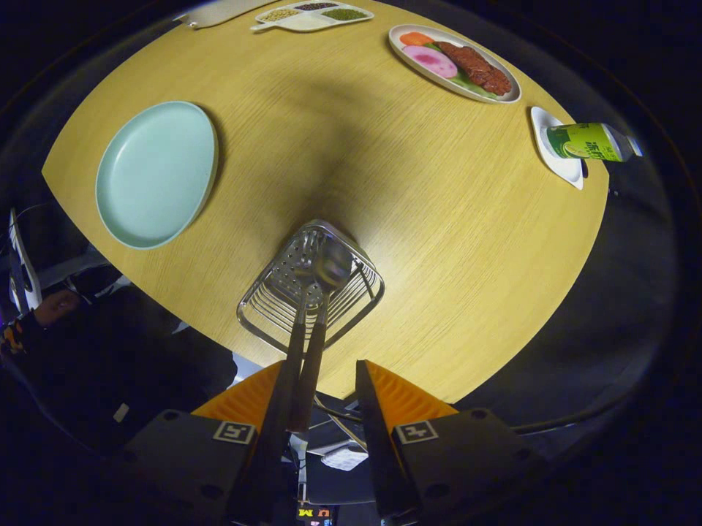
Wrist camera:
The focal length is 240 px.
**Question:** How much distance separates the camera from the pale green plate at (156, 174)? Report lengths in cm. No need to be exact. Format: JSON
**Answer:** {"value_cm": 20}

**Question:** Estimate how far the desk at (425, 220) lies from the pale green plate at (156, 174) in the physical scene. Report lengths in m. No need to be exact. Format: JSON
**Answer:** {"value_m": 0.33}

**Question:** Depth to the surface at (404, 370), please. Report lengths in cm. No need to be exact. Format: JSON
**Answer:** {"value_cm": 31}

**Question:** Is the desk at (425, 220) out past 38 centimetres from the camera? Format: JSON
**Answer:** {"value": false}

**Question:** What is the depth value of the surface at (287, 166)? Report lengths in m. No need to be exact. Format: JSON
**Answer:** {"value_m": 0.22}

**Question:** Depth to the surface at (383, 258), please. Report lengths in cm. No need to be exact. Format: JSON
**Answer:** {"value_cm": 26}

